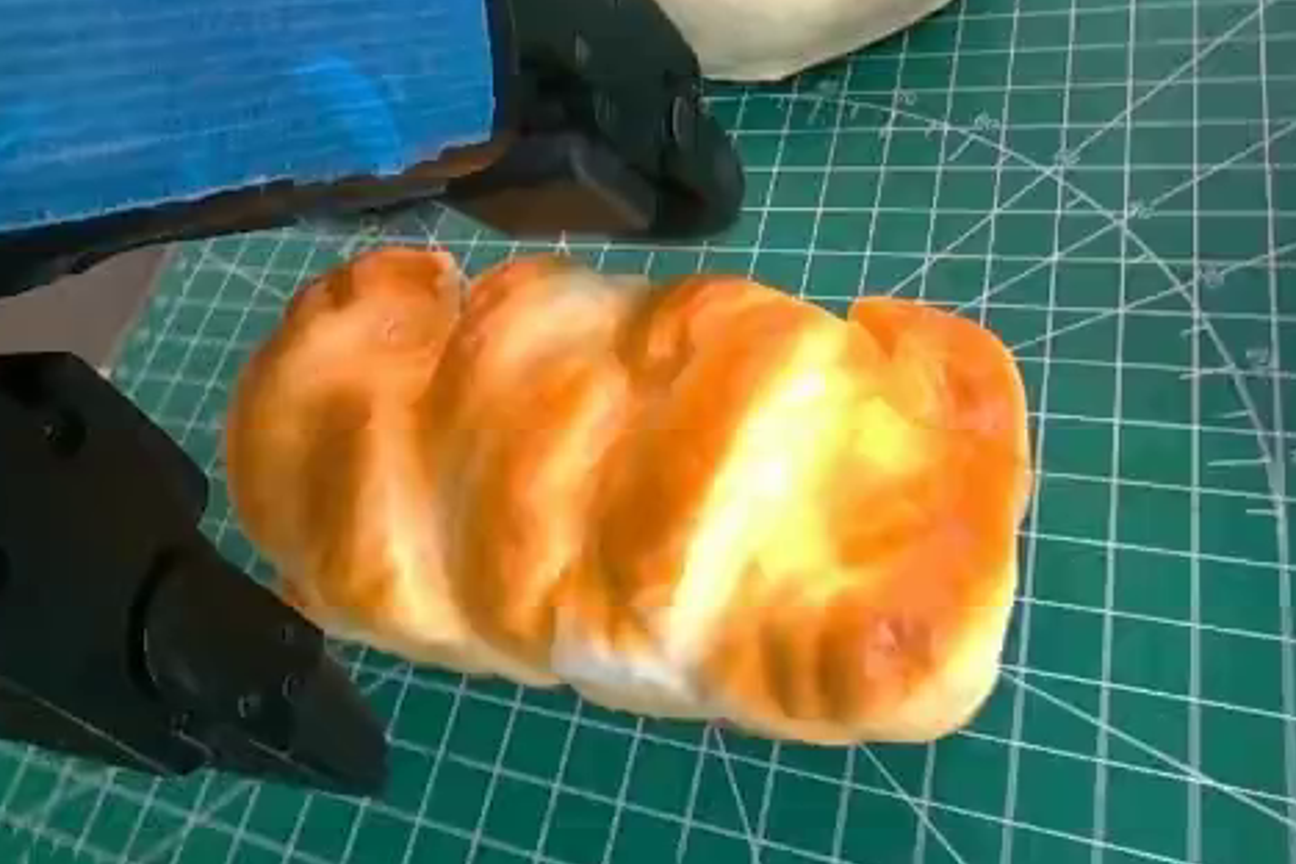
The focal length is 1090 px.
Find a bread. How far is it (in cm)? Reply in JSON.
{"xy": [699, 494], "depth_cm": 12.4}
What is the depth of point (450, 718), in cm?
16.6
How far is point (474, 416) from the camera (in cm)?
14.2
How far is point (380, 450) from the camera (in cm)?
14.5
